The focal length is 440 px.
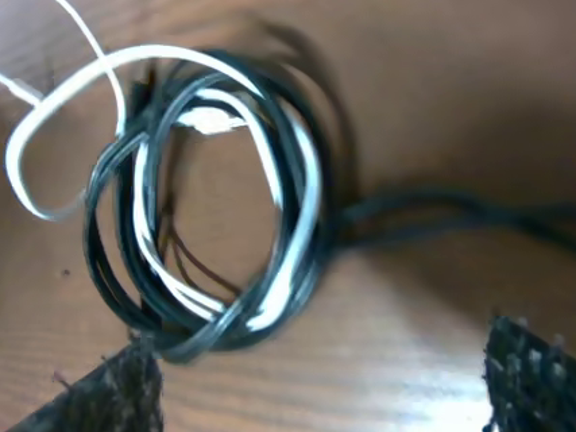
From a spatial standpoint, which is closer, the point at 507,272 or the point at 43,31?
the point at 507,272

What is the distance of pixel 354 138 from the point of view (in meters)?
0.157

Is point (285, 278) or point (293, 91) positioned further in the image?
point (293, 91)

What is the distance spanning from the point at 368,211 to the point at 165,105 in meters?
0.100

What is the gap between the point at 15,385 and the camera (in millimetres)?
279

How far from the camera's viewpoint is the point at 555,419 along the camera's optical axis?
69 mm

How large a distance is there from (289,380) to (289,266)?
48 mm

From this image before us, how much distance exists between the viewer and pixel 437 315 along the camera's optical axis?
5.32 inches

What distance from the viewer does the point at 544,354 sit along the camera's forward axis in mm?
74

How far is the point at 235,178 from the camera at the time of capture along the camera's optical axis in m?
0.188

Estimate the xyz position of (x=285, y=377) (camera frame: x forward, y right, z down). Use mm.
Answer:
(166, -1, 61)

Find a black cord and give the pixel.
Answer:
[515, 220]

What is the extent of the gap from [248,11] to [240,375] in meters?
0.155

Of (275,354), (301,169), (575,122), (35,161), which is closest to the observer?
(575,122)

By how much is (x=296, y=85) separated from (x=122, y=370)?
0.413 feet

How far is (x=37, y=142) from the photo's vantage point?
28.8 cm

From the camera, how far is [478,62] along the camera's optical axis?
0.439ft

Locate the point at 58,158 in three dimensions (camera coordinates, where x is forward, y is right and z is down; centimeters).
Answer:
(27.1, -13.9, -3.5)
